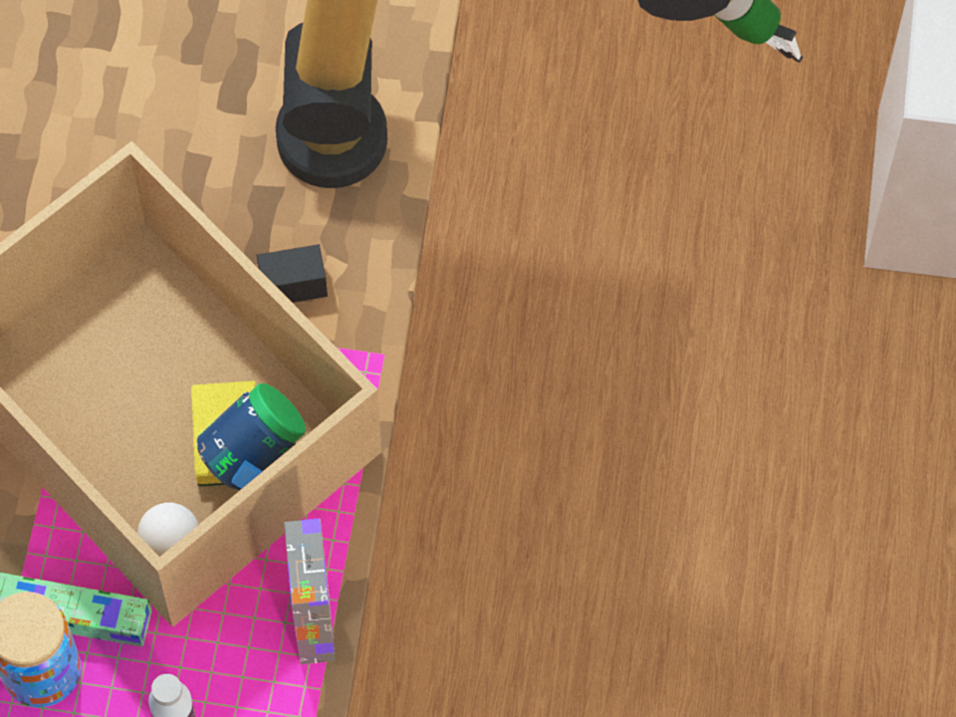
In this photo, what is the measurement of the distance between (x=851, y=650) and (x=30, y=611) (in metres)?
1.423

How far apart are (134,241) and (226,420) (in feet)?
1.050

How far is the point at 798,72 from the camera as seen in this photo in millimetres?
4569

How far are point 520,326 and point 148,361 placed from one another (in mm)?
1060

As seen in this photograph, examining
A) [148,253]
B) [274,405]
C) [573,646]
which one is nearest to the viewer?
[274,405]

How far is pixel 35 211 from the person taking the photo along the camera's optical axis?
3.507m

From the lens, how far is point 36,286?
3412 millimetres

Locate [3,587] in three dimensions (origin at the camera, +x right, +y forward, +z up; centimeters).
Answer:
(-50.4, 328.0, -24.3)

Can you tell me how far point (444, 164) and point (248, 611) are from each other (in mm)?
1331

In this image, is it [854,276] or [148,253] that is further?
[854,276]

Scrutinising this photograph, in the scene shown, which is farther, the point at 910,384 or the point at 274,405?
the point at 910,384

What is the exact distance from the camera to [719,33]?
15.079ft

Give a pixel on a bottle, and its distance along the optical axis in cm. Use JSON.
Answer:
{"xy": [170, 698], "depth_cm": 313.2}

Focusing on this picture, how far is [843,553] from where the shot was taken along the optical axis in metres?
4.255

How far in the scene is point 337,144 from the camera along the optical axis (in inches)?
136.97

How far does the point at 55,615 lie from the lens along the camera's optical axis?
10.365 feet

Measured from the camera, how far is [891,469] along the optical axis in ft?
14.130

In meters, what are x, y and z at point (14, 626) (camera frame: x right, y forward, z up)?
(-0.473, 3.154, -0.274)

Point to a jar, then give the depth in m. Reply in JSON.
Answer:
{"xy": [37, 650], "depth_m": 3.144}
